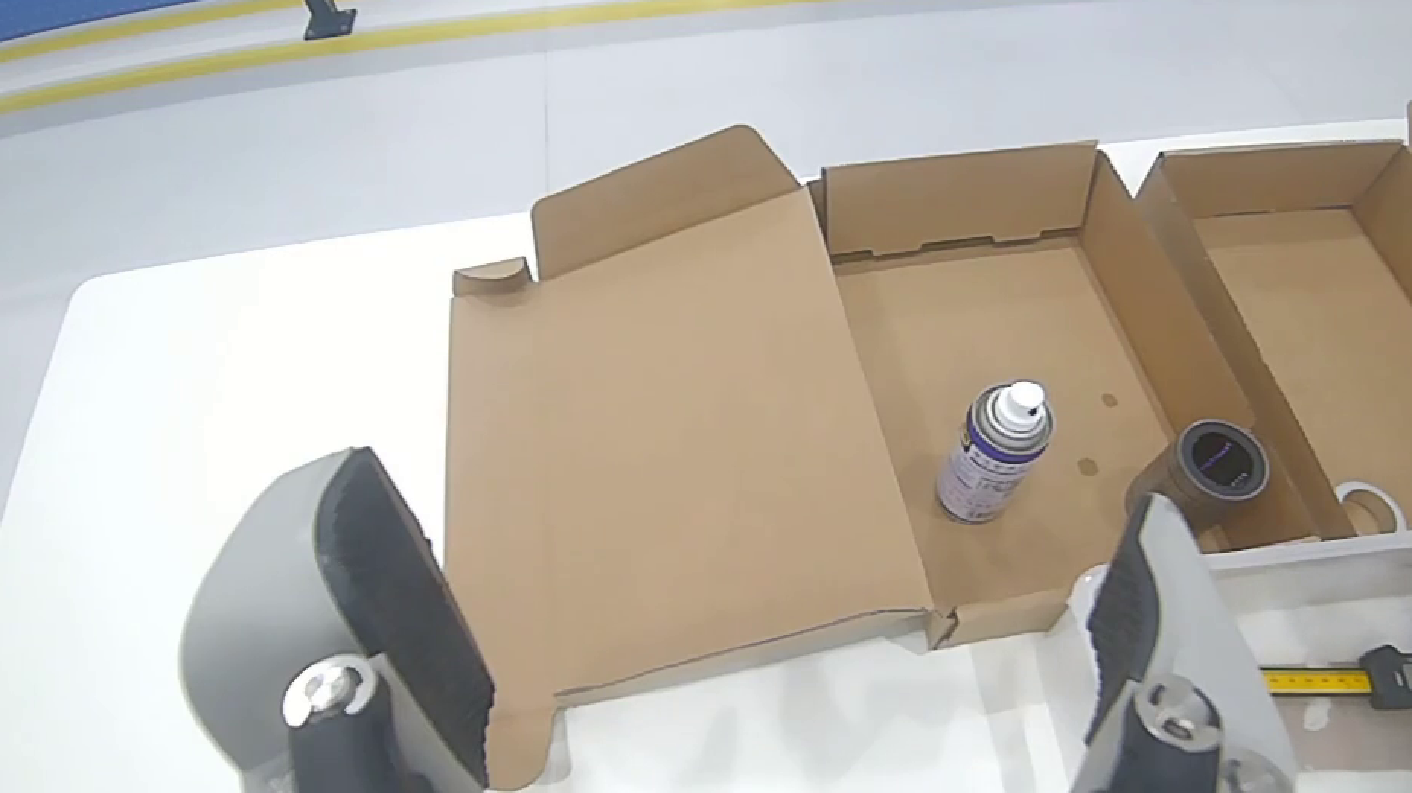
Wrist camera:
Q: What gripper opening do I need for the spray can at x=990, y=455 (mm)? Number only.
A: 42
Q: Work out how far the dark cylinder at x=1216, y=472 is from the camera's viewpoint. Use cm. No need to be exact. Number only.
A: 41
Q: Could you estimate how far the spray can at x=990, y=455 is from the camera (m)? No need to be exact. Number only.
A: 0.38
